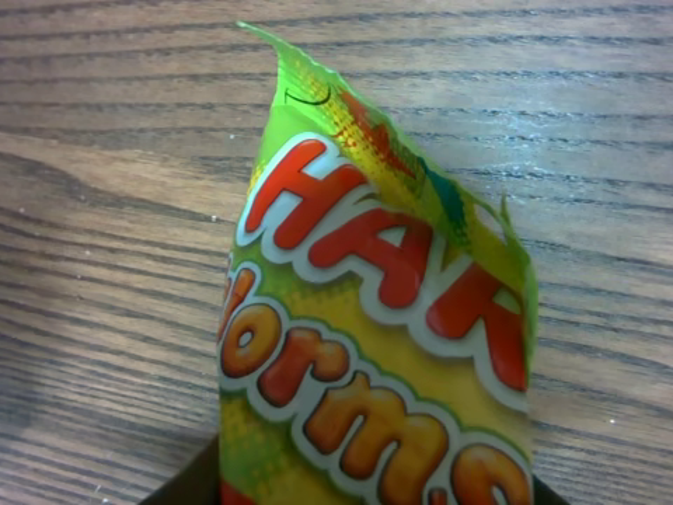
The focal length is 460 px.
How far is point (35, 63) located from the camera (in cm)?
12.8

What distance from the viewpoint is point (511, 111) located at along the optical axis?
0.342ft

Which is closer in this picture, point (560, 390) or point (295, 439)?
point (295, 439)

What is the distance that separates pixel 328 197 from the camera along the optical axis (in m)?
0.082

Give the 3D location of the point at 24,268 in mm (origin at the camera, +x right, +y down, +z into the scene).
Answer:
(-88, 5, 132)

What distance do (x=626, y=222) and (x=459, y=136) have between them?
43 mm

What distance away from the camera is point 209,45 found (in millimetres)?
118

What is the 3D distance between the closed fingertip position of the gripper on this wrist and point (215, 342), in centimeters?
4.5

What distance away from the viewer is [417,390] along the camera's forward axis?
6.5 centimetres

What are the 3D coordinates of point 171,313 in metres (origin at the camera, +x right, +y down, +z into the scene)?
(-0.044, 0.016, 0.123)

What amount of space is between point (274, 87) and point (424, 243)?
0.062 metres

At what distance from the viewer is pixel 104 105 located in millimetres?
124

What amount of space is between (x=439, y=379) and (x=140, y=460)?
10.0 centimetres

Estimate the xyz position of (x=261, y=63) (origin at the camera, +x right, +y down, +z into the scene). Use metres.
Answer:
(-0.019, -0.048, 0.115)

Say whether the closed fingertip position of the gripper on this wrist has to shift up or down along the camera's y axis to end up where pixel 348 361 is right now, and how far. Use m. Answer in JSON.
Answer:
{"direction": "up", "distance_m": 0.018}

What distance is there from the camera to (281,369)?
0.069 meters

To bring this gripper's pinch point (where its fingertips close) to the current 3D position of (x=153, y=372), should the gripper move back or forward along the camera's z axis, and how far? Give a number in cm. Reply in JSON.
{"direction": "forward", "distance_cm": 3.0}

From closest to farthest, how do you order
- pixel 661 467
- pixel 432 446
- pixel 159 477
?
pixel 432 446 < pixel 661 467 < pixel 159 477

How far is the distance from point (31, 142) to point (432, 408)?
5.10 inches

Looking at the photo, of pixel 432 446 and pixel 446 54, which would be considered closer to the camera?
pixel 432 446

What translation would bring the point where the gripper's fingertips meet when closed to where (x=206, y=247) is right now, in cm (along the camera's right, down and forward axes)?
(-3.7, -3.6, 2.5)

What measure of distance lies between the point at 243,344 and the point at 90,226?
0.258ft

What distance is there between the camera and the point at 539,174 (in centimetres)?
10.4

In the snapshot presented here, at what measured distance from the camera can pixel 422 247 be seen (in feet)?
0.254

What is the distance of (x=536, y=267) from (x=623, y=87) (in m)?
0.045

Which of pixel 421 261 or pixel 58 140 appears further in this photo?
pixel 58 140

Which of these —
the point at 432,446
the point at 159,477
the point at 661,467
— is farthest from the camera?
the point at 159,477
